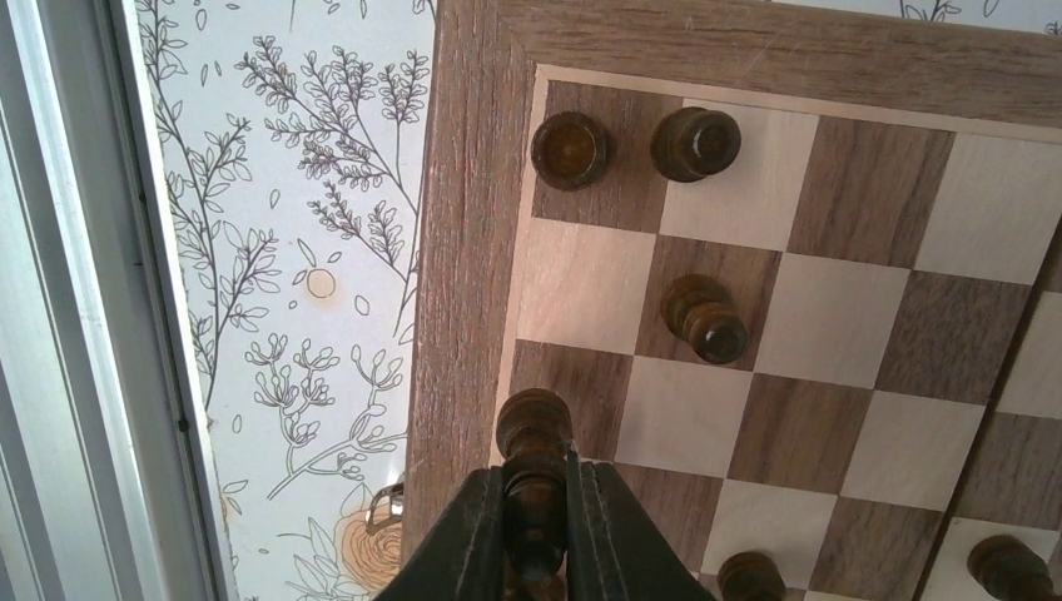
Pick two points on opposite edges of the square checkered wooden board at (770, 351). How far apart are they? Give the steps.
Physical span ≈ 12.0 cm
Edge pixels: (507, 318), (994, 380)
Apparent span = √((994 - 507)² + (380 - 318)²) = 491 px
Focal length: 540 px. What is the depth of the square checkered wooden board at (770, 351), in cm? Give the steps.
Distance = focal length · physical span / apparent span = 540 · 12.0 / 491 = 13.2 cm
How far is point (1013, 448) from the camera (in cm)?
13.4
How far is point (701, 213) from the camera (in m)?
0.12
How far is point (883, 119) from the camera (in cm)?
11.6
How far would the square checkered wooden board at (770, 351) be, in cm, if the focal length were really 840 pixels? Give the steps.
Distance = focal length · physical span / apparent span = 840 · 12.0 / 491 = 20.5 cm
